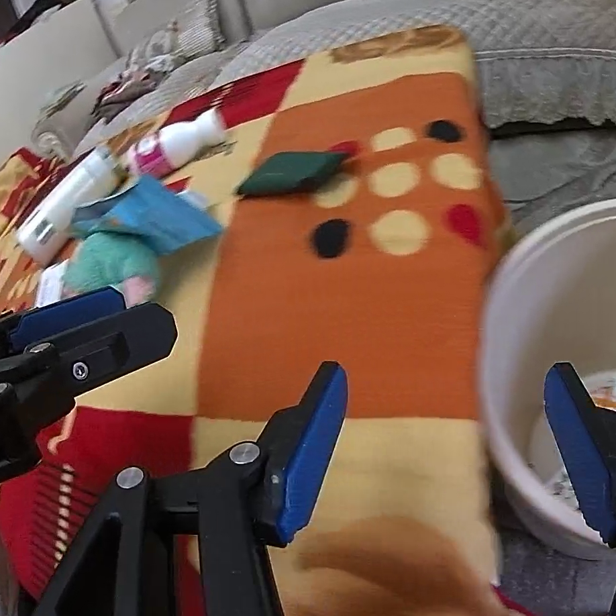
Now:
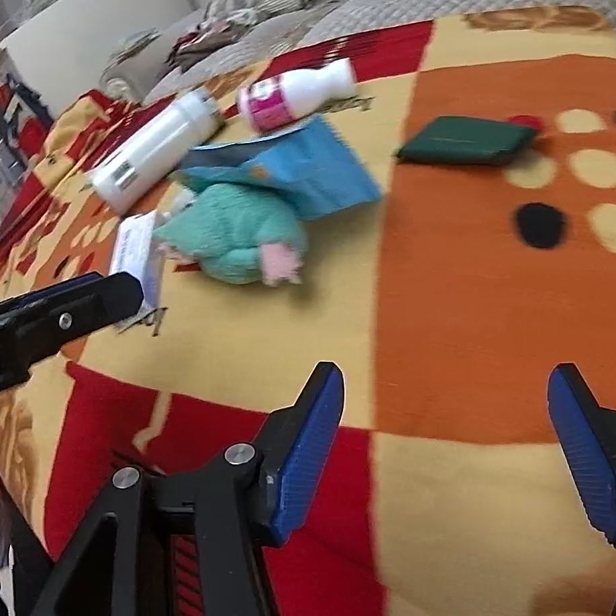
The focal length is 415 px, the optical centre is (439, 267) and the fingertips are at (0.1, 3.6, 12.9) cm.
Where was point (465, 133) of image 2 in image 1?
[287, 166]
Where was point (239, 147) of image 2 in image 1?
[101, 204]
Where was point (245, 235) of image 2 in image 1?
[114, 273]
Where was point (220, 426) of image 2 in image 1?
[105, 426]
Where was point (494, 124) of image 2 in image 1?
[314, 154]
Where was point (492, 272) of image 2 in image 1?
[289, 283]
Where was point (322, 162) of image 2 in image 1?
[157, 208]
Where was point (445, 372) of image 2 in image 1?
[245, 370]
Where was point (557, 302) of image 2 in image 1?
[333, 303]
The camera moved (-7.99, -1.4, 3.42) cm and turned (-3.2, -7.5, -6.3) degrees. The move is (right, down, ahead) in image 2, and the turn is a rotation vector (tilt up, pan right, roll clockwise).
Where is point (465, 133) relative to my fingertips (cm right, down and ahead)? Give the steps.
Match in image 1: (287, 166)
Lens distortion: too large to triangulate
Estimated depth ≈ 25.4 cm
Right of the camera ≈ 1.7 cm
Down from the camera ≈ -8.5 cm
Offset = (right, down, depth) - fingertips = (1.7, -8.5, 25.4) - (0.1, 3.6, 12.9) = (1.6, -12.1, 12.5) cm
Would closing now pinch that exact spot? no
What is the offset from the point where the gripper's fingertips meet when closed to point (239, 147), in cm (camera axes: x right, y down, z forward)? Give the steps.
Match in image 1: (101, 204)
Lens distortion: too large to triangulate
Estimated depth ≈ 18.2 cm
Right of the camera ≈ -9.9 cm
Down from the camera ≈ -5.9 cm
Offset = (right, down, depth) - fingertips = (-9.9, -5.9, 18.2) - (0.1, 3.6, 12.9) = (-10.0, -9.5, 5.3) cm
Would closing now pinch that exact spot? no
